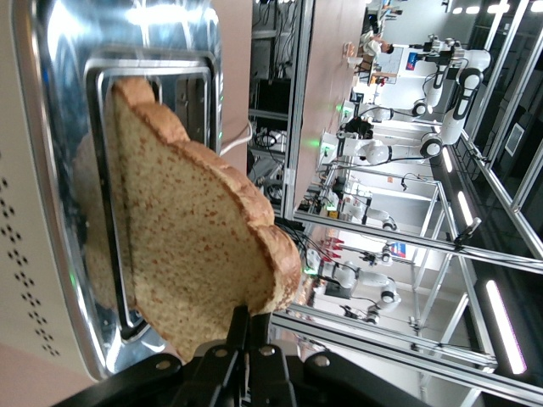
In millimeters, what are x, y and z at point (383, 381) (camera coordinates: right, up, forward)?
(33, -53, 98)

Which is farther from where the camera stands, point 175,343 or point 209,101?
point 209,101

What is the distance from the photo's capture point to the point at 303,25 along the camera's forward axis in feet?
3.930

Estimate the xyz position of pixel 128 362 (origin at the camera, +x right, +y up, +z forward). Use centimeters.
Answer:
(-9.0, -9.8, 20.1)

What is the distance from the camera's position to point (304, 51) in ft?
4.111

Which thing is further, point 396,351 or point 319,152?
point 319,152

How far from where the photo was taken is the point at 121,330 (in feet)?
0.621

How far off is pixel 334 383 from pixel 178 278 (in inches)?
3.97

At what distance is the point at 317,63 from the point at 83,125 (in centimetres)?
147.3

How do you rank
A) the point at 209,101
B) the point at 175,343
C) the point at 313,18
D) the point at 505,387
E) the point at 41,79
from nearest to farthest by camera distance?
the point at 41,79 < the point at 175,343 < the point at 209,101 < the point at 505,387 < the point at 313,18

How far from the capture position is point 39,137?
0.405ft

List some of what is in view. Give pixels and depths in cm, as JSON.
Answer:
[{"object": "toaster", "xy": [42, 220], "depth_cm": 13.8}, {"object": "bread", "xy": [187, 246], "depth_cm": 16.2}]

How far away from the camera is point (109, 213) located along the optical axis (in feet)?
0.526

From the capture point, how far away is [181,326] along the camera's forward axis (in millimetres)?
179

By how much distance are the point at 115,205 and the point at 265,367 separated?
109mm

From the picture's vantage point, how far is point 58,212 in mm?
136

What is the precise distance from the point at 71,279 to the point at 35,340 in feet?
0.235

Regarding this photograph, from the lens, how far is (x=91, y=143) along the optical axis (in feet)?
0.459
